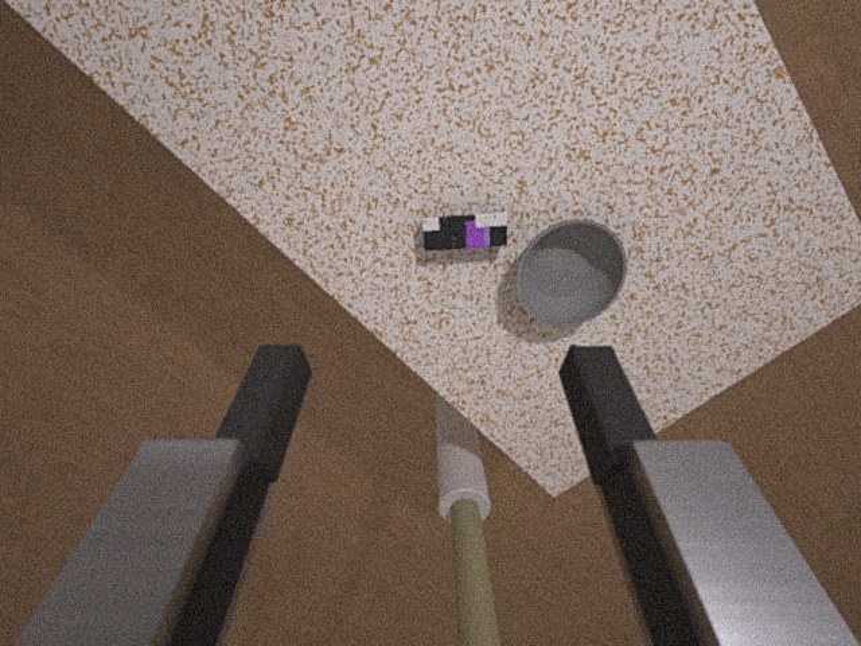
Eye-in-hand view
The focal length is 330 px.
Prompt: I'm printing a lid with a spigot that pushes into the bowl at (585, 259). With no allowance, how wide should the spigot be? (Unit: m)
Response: ~0.126 metres.

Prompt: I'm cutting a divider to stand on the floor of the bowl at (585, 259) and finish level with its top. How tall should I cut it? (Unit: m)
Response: ~0.035 metres.

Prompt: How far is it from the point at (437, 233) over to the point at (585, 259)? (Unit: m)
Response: ~0.199 metres.

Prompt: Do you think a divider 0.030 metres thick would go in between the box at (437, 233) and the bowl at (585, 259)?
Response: No.

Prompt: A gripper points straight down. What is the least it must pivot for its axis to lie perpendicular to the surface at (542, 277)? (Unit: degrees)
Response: ~0 degrees.

